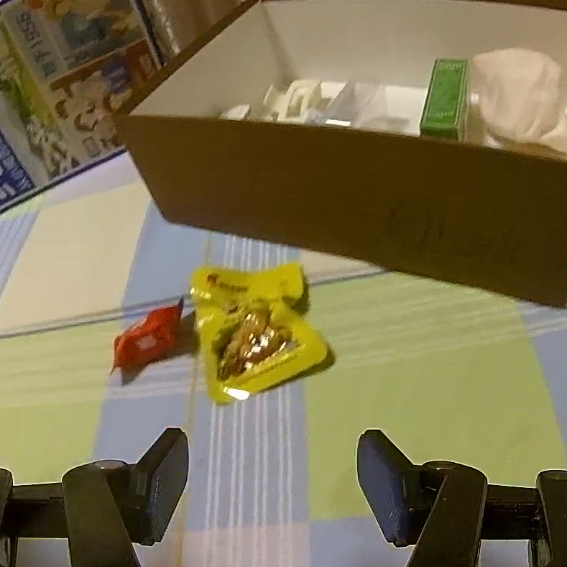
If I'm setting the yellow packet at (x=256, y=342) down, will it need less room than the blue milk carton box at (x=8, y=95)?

yes

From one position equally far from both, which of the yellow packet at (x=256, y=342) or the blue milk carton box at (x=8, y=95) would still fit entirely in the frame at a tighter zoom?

the yellow packet

